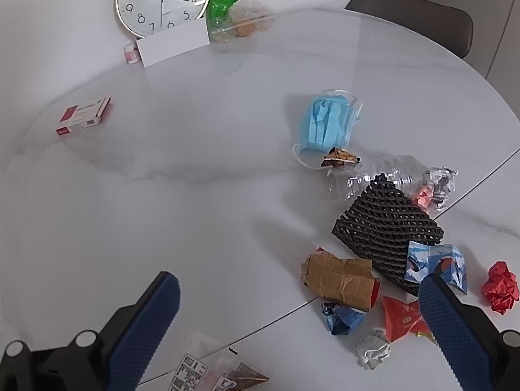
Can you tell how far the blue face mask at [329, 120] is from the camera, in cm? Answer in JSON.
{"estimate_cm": 45.1}
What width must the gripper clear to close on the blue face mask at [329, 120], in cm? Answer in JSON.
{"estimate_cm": 8.0}
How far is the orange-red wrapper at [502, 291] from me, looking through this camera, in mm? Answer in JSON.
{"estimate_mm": 279}
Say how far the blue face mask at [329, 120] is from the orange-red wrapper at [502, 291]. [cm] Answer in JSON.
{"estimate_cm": 35.1}
